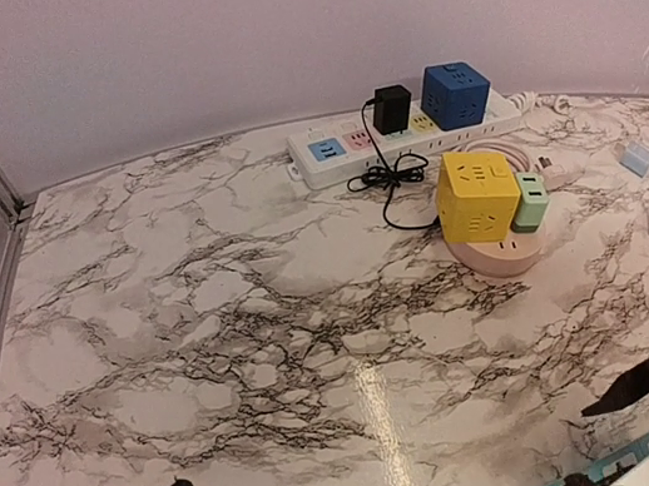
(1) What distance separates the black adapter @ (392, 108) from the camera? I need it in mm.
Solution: 438 millimeters.
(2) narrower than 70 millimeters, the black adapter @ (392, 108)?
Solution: Yes.
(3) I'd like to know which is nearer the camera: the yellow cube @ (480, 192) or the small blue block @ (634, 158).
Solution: The yellow cube.
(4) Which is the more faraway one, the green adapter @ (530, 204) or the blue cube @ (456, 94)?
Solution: The blue cube.
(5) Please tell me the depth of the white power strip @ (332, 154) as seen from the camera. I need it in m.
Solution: 0.441 meters.
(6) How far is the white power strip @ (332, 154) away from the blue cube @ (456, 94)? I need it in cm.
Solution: 15.5 centimeters.
